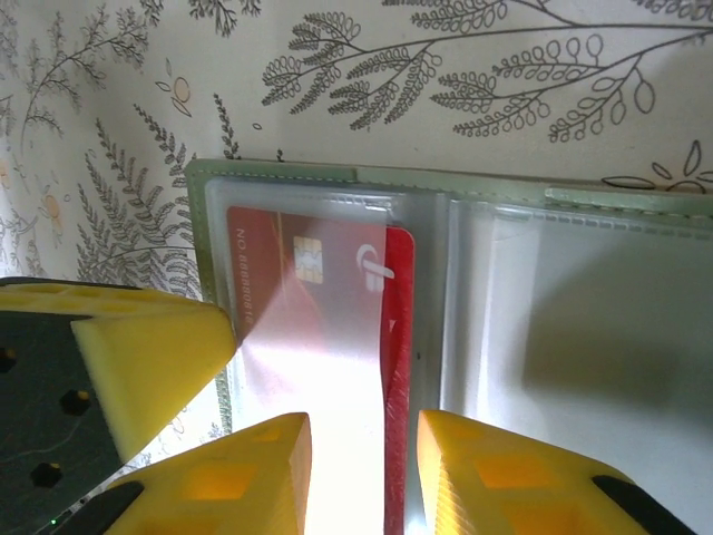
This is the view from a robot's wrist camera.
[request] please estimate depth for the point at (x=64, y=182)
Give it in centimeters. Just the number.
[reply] 19.6
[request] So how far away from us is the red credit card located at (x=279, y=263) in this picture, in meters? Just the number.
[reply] 0.111
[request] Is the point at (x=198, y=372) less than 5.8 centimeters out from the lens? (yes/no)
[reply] No.
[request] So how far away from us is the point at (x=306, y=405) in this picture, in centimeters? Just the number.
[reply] 12.5
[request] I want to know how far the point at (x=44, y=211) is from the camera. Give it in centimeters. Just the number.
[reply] 21.7
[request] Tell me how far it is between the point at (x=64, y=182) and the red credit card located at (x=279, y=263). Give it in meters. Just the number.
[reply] 0.147
